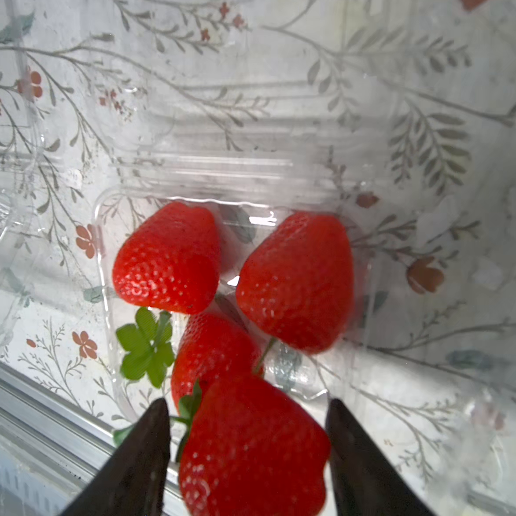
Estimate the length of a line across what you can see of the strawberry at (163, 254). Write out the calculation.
True size ≈ 3.5 cm
Edge pixels: (121, 247), (219, 264)
Size in pixels = √((219 - 121)² + (264 - 247)²) = 99 px
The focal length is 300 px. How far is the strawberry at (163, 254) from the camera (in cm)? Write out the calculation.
Depth = focal length · true size / size in pixels = 300 · 3.5 / 99 = 10.6 cm
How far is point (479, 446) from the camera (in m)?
0.115
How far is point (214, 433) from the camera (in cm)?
8.2
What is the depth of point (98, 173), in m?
0.141
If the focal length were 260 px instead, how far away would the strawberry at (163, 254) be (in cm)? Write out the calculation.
Depth = focal length · true size / size in pixels = 260 · 3.5 / 99 = 9.2 cm
